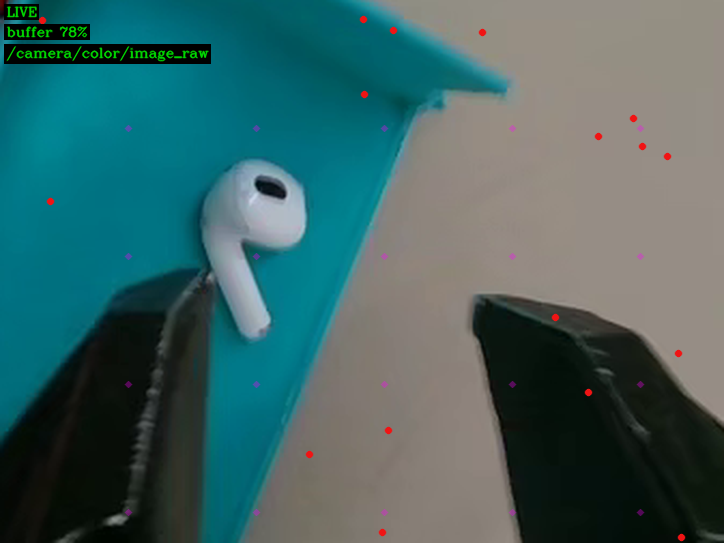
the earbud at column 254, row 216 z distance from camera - 0.141 meters
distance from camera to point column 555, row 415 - 0.084 meters
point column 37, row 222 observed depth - 0.138 meters
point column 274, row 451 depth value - 0.157 meters
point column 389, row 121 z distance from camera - 0.164 meters
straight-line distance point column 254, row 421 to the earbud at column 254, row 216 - 0.041 meters
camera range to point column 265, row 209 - 0.141 meters
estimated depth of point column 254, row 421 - 0.157 meters
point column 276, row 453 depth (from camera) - 0.157 meters
